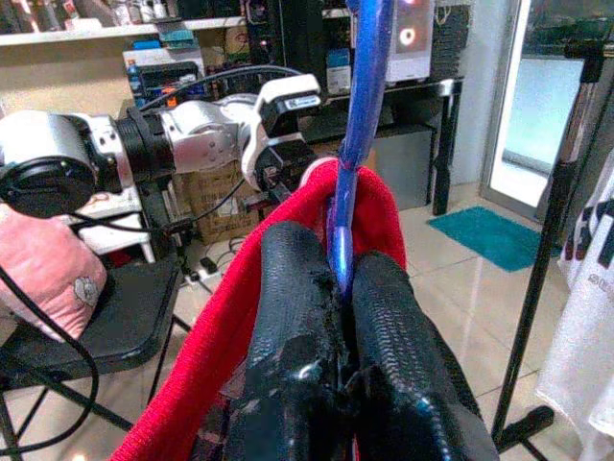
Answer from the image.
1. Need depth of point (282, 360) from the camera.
It's roughly 57 millimeters from the lens.
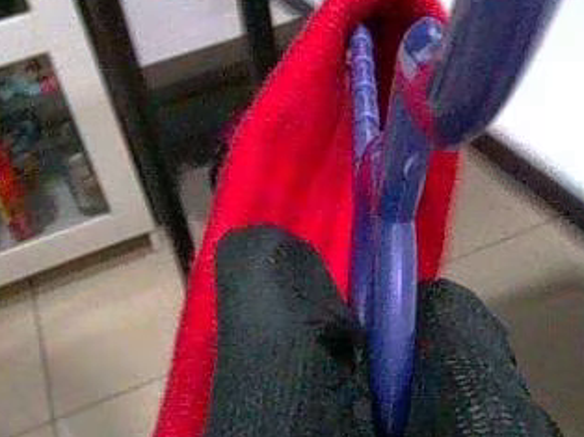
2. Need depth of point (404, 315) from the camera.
It's roughly 75 millimeters from the lens.
